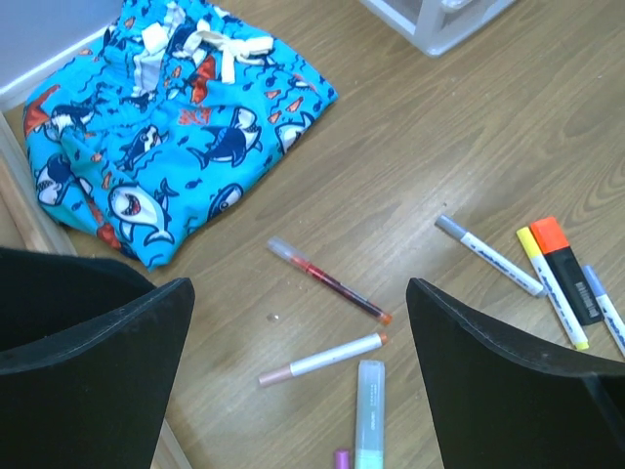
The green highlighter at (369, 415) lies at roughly 33 centimetres from the camera.
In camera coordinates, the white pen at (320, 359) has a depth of 35 centimetres.
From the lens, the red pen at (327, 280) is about 37 centimetres away.
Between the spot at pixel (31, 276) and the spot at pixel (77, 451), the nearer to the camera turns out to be the spot at pixel (77, 451).
